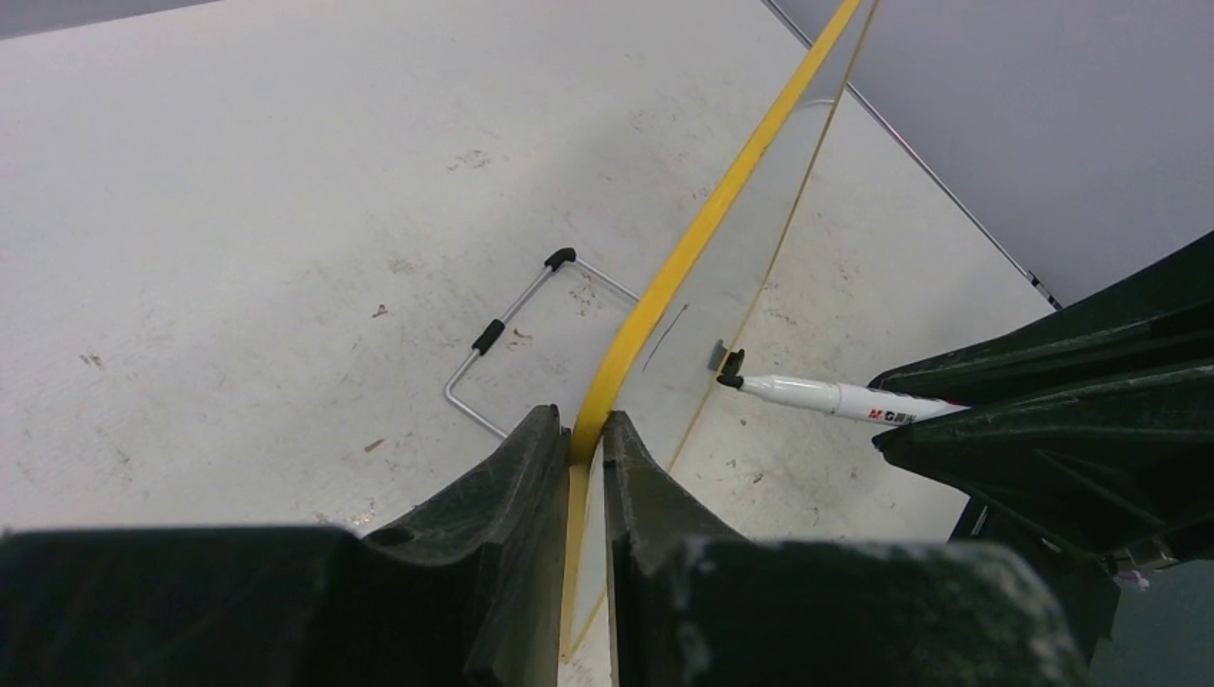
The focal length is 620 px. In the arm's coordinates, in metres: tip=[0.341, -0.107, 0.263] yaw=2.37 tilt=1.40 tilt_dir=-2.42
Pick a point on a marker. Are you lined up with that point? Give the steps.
Marker: at (853, 401)
Where the gripper would land if it went straight down: (582, 421)
Gap right in the picture ≈ 0.079 m
Gap up in the picture ≈ 0.016 m
Picture right, in the arm's axes = (cos(yaw), sin(yaw)) = (cos(2.37), sin(2.37)) = (-0.717, 0.697)
Picture up, in the arm's axes = (-sin(yaw), cos(yaw)) = (-0.697, -0.717)
Move = gap right * picture right + gap up * picture up = 0.079 * (-0.717, 0.697) + 0.016 * (-0.697, -0.717) = (-0.068, 0.044) m
New position = tip + move = (0.341, -0.107) + (-0.068, 0.044) = (0.273, -0.063) m
Distance to move = sqrt((-0.068)^2 + 0.044^2) = 0.081 m
Lined up (within 0.02 m)? 0.081 >= 0.02, so no
